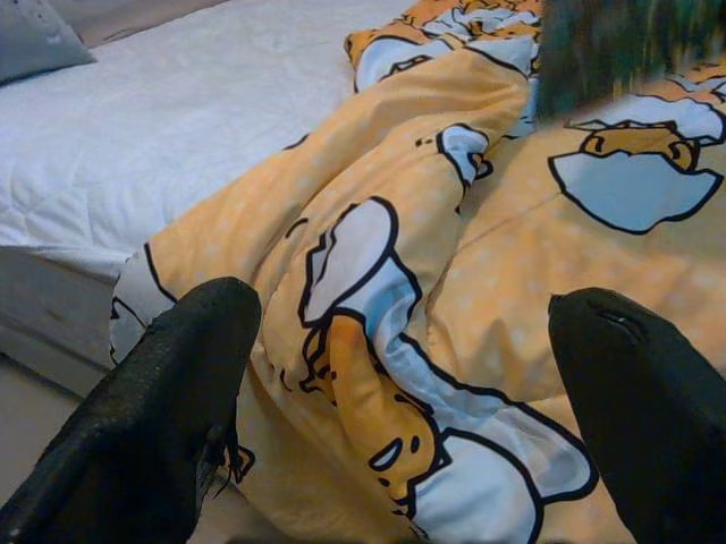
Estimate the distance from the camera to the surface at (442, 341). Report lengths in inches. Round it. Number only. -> 13
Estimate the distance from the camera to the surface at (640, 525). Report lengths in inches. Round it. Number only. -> 3
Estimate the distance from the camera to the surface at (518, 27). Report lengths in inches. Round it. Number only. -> 30
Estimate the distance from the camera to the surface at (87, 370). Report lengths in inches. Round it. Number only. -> 30
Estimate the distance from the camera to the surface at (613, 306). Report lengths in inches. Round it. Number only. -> 3
